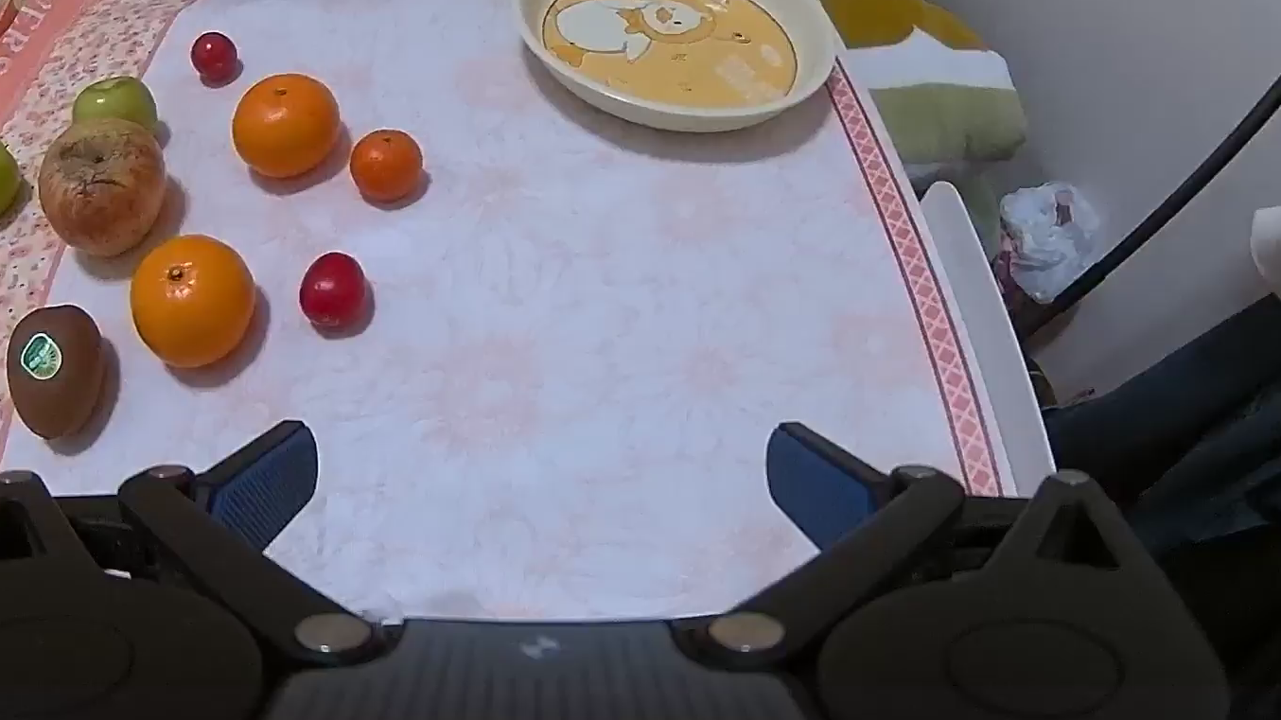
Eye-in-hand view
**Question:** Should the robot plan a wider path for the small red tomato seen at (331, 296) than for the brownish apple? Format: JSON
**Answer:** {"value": "no"}

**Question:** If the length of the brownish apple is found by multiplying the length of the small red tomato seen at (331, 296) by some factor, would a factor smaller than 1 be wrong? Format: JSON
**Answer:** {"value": "yes"}

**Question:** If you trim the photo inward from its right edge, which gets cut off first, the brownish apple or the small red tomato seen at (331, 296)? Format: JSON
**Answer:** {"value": "the small red tomato"}

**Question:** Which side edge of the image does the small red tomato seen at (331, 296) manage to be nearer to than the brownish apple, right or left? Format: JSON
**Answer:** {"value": "right"}

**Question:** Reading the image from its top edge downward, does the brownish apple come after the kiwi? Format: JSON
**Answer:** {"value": "no"}

